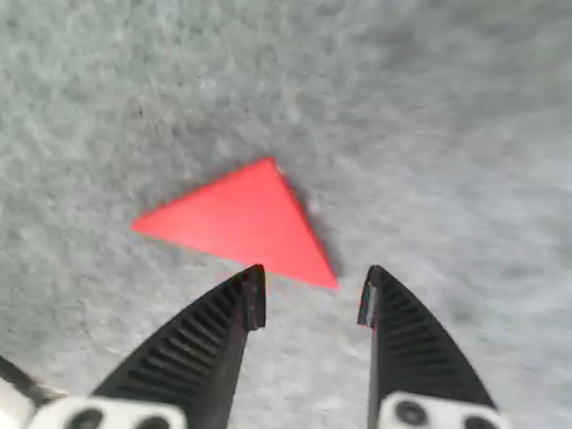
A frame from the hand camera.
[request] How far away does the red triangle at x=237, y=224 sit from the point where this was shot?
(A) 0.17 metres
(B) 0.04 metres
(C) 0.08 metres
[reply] A
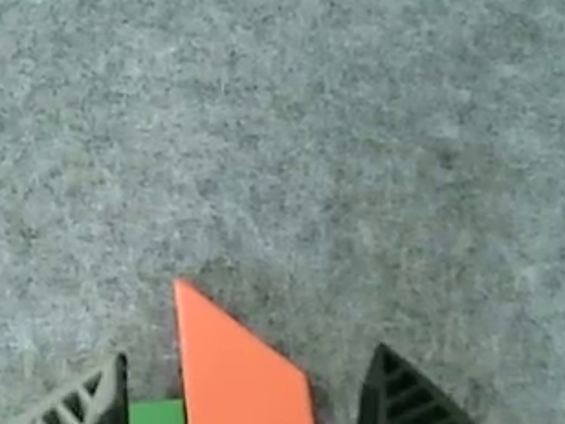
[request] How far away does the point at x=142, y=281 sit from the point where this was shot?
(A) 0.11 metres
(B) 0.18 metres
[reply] B
